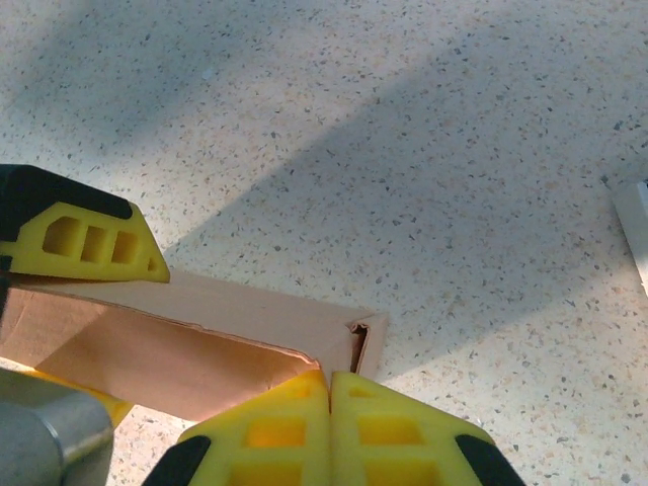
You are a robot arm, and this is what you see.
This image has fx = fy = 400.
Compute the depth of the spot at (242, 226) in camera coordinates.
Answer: 24.5cm
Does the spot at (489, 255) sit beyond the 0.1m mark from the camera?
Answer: yep
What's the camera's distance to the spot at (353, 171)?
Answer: 23.7cm
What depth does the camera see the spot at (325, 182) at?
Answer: 23.9cm
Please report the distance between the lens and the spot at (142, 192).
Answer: 26.5cm
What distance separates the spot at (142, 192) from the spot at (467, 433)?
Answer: 25.8cm
